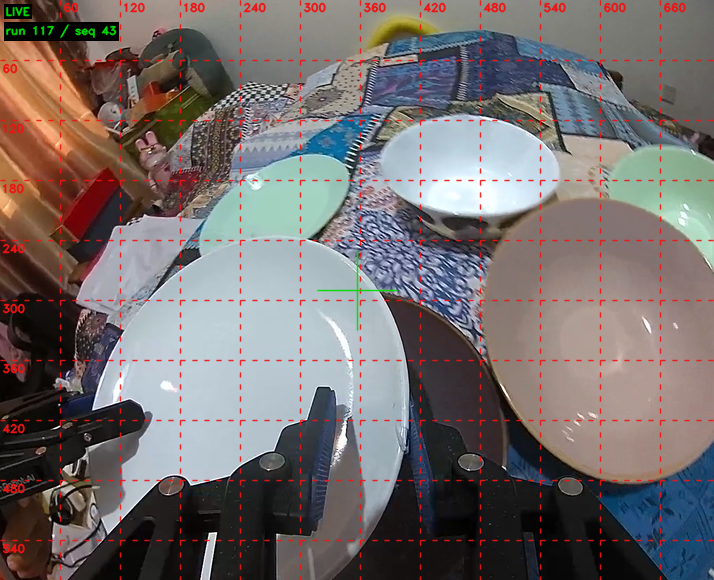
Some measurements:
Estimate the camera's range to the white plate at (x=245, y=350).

Roughly 16.1 cm.

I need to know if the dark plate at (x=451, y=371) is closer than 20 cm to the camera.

Yep.

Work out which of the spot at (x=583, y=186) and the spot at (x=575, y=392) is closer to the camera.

The spot at (x=575, y=392).

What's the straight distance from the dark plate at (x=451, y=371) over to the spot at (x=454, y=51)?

Roughly 70.3 cm.

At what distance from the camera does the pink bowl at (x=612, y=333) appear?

Roughly 15.9 cm.

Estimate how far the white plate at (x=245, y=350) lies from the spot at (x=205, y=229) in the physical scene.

Roughly 26.5 cm.

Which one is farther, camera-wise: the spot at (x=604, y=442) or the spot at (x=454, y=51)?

The spot at (x=454, y=51).

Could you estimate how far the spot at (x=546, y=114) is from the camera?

Roughly 36.6 cm.

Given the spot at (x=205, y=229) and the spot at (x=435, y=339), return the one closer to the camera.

The spot at (x=435, y=339).

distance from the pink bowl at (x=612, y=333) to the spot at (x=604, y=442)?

Roughly 7.2 cm.

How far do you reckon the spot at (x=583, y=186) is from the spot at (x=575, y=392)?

Roughly 19.4 cm.

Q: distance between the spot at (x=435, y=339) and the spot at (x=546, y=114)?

Roughly 40.2 cm.

